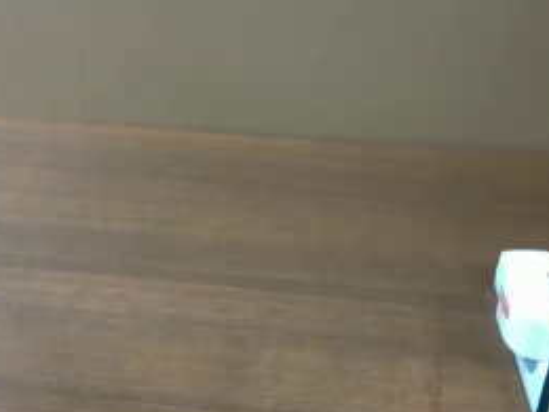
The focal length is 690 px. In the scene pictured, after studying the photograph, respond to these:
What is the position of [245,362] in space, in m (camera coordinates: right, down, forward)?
(-0.015, 0.083, 0.376)

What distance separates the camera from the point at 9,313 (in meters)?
0.405

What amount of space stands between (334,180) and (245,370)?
23.2 centimetres

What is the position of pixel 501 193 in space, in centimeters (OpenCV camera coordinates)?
(18.6, -1.1, 55.2)

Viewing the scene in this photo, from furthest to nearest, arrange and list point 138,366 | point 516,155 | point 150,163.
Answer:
1. point 516,155
2. point 150,163
3. point 138,366

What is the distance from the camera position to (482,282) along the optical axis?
0.444m

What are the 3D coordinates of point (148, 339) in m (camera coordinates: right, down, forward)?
(-0.069, 0.073, 0.389)

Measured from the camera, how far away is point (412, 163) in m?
0.599

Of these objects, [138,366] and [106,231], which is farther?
[106,231]

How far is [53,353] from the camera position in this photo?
37.8 centimetres

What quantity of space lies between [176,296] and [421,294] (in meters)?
0.151

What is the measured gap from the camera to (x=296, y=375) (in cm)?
36.7

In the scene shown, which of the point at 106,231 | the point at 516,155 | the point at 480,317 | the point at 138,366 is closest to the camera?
the point at 138,366

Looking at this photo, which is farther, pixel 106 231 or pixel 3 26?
pixel 3 26

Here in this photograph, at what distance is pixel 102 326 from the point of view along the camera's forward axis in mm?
398

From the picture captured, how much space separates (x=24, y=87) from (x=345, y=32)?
301 millimetres

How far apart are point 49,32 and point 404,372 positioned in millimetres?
437

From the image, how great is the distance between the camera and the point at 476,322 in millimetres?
409

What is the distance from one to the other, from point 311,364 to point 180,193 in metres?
0.207

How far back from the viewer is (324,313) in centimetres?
41.2

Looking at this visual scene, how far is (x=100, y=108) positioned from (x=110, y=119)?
0.014 metres

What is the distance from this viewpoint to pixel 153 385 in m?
0.359

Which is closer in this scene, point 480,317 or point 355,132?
point 480,317
